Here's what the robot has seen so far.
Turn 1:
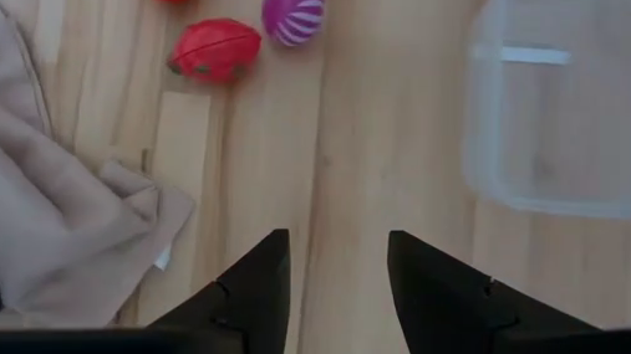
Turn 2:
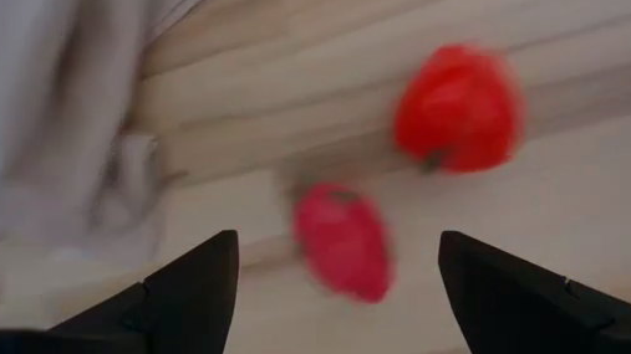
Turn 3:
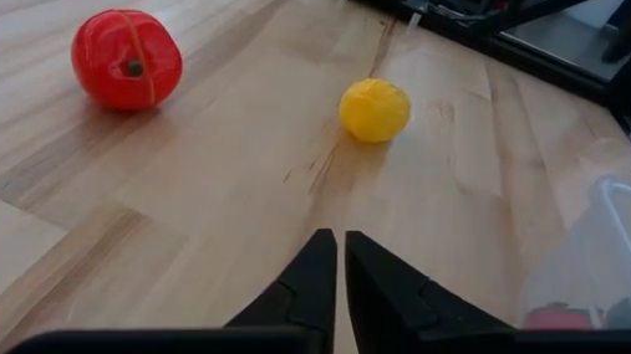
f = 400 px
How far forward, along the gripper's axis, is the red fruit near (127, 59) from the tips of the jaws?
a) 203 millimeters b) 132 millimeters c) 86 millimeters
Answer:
b) 132 millimeters
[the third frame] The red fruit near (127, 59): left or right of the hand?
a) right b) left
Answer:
b) left
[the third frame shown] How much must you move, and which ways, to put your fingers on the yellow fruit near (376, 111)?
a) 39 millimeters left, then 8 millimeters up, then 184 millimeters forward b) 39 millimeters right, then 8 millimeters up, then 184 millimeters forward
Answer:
b) 39 millimeters right, then 8 millimeters up, then 184 millimeters forward
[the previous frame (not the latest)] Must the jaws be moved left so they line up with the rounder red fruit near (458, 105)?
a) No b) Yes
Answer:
a) No
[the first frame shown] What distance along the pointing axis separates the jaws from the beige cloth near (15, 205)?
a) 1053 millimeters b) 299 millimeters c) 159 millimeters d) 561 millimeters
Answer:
c) 159 millimeters
